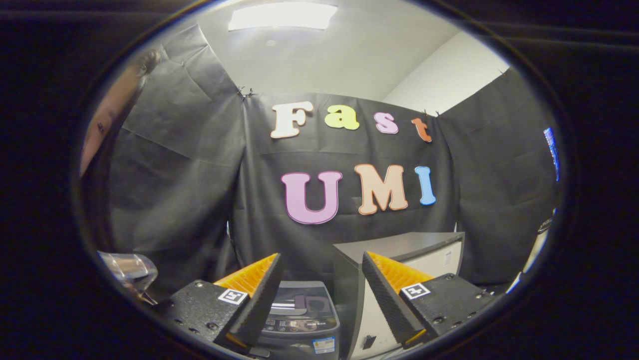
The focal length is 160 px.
I'd like the distance from the camera to point [293, 128]. Answer in a sentence. It's about 88.8 centimeters away.
Depth reading at point [421, 116]? Answer in a sentence. It's about 122.6 centimeters away.
Tell me the distance from the camera to point [348, 210]. Tell me briefly. Maybe 80.1 centimeters.
depth of point [414, 274]
Tell me briefly. Somewhere near 8.9 centimeters.
What's the depth to point [243, 214]? Tell me briefly. Estimated at 69.4 centimeters.
